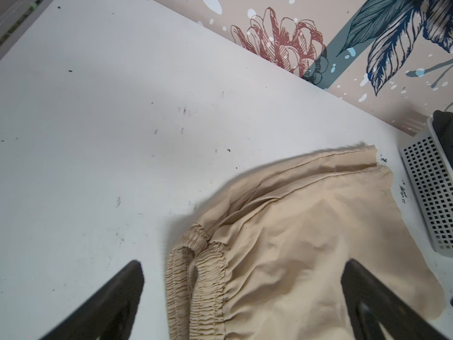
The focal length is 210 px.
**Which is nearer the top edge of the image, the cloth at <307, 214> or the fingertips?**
the cloth at <307, 214>

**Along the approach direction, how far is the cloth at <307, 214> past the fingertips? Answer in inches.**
~9.1 in

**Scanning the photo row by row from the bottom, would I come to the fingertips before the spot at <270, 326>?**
no

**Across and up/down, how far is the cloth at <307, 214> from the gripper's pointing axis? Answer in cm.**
12.6 cm to the right; 18.2 cm down

